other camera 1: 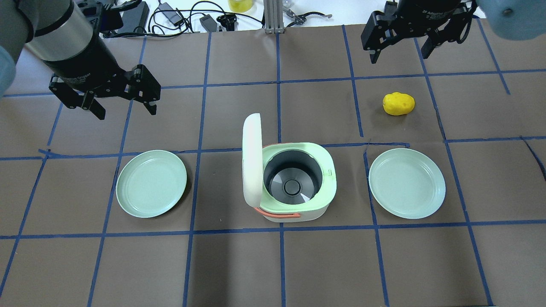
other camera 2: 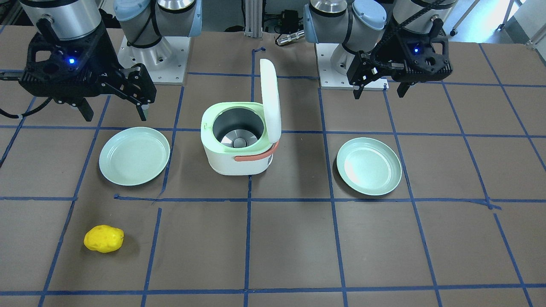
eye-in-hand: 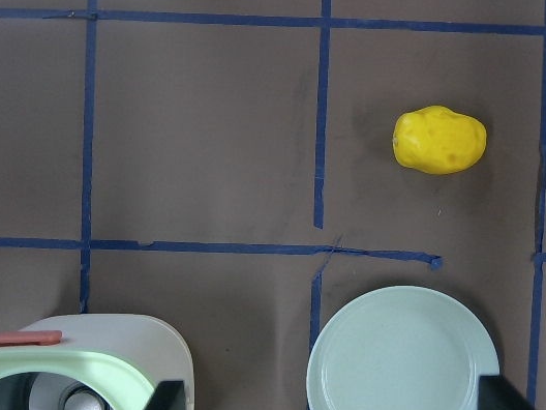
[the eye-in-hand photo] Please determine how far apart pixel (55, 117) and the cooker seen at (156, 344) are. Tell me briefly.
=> roughly 264 mm
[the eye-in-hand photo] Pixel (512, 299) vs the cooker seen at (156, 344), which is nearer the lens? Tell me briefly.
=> I'd say the cooker seen at (156, 344).
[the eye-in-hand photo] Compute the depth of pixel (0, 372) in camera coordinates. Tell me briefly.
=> 344 mm or so.
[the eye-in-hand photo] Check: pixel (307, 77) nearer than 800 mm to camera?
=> Yes.
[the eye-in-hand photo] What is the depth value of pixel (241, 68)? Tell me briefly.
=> It's 508 mm away.
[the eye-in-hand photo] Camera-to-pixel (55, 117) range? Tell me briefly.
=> Close to 514 mm.
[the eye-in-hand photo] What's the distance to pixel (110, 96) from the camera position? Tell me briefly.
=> Estimated at 512 mm.
